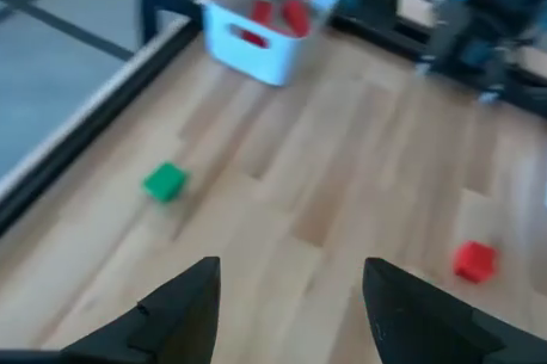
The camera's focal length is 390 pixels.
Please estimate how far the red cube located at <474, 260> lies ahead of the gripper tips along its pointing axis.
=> about 26.2 cm
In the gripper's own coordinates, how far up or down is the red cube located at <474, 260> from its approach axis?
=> down 13.0 cm
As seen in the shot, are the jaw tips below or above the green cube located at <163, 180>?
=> below
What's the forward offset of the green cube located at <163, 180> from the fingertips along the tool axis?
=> about 28.7 cm
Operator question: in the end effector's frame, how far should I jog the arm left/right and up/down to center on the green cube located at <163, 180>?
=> left 11.4 cm / down 5.2 cm
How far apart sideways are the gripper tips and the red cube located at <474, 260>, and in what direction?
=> right 20.9 cm
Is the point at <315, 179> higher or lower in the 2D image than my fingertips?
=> higher
